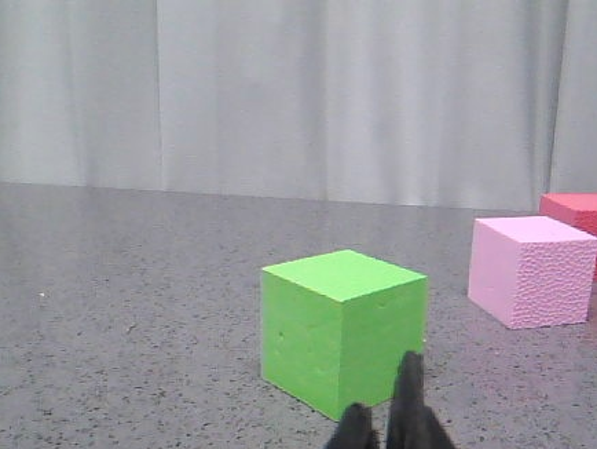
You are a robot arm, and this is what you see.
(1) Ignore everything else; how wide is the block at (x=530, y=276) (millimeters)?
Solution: Maybe 82 mm.
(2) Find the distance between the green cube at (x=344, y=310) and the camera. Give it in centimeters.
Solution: It's 30.2 cm away.
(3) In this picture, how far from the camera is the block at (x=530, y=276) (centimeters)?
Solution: 43.3 cm from the camera.
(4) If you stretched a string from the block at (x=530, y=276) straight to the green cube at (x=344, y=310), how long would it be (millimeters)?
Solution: I get 172 mm.
